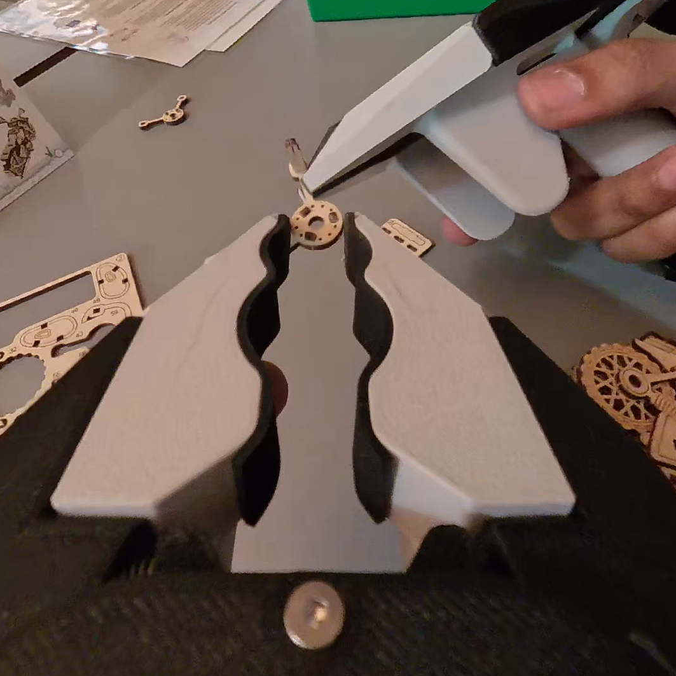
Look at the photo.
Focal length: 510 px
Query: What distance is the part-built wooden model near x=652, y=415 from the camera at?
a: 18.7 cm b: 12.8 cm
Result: a
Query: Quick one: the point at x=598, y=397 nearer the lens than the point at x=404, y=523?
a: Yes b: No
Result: b
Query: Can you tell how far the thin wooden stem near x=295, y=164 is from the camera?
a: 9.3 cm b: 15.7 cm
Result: b
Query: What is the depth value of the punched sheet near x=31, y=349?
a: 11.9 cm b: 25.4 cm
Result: b
